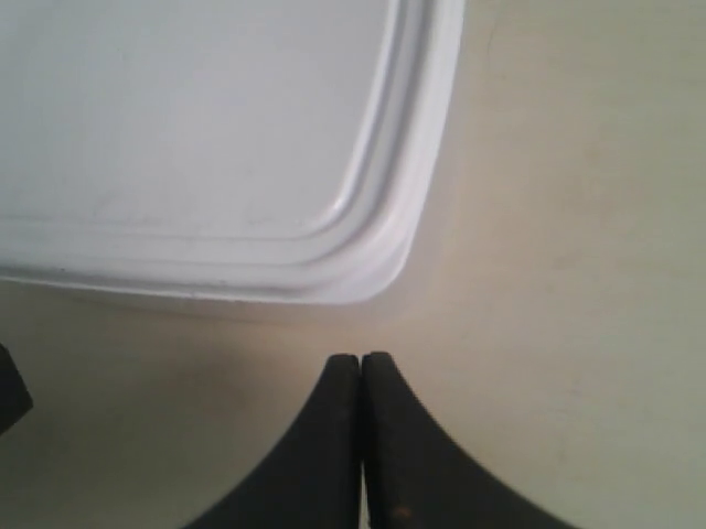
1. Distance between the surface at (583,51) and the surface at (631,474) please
13.8 centimetres
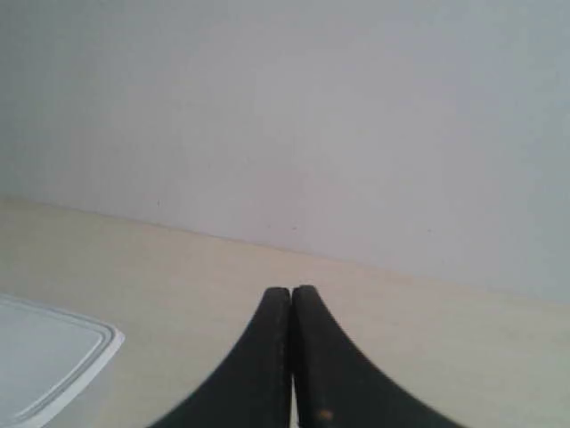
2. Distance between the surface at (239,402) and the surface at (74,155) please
80.5 centimetres
